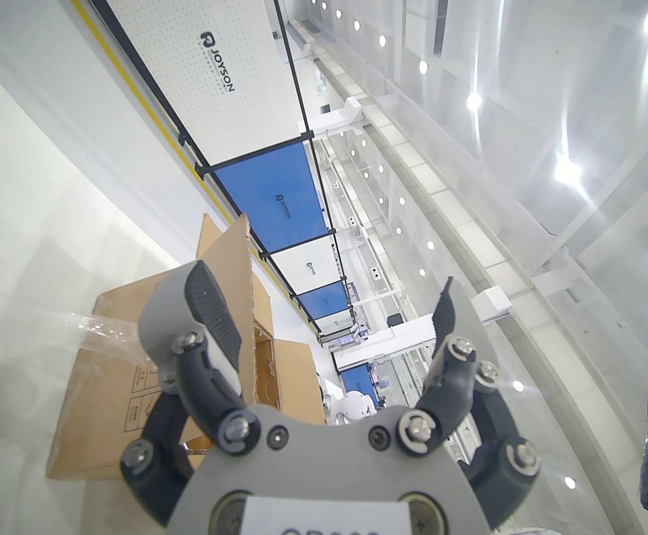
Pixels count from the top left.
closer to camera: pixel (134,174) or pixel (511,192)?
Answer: Pixel (134,174)
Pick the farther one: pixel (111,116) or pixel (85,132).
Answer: Pixel (111,116)
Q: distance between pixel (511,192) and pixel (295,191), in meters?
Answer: 6.13 m
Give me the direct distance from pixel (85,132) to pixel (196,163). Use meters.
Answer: 1.26 m
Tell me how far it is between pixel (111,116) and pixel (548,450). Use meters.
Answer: 10.21 m
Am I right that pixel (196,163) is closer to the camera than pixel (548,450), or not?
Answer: Yes
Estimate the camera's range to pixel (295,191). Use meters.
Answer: 2.85 m
